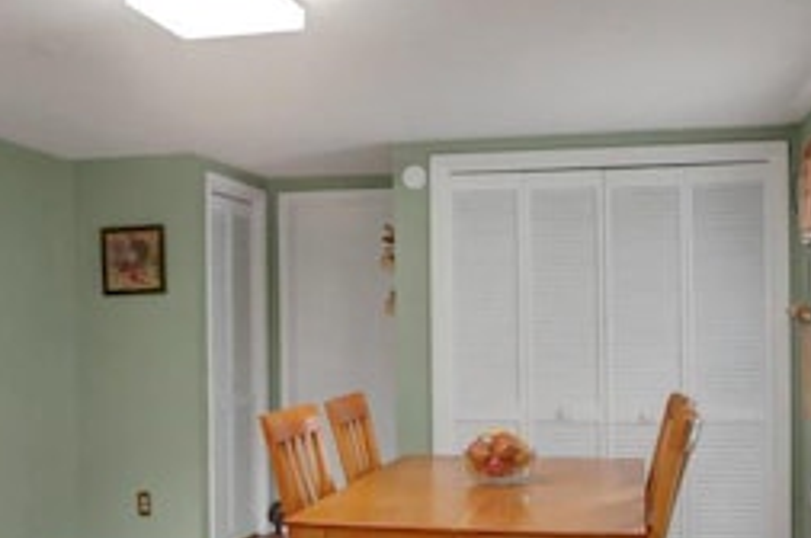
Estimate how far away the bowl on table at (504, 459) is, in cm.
319.3
